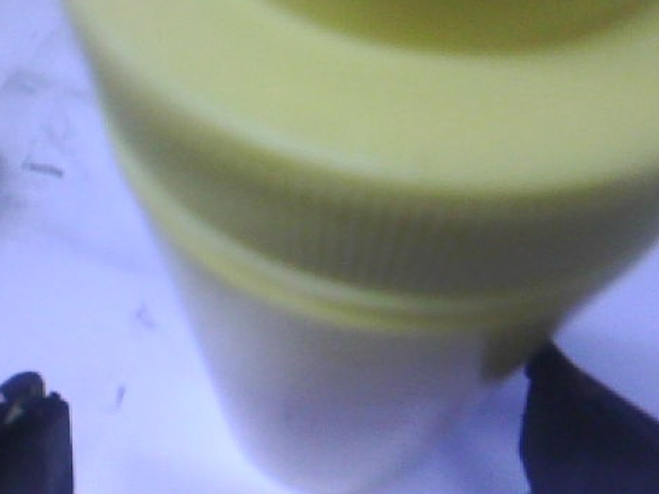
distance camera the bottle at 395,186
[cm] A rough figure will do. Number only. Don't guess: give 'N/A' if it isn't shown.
7

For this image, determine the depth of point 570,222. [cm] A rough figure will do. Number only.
7

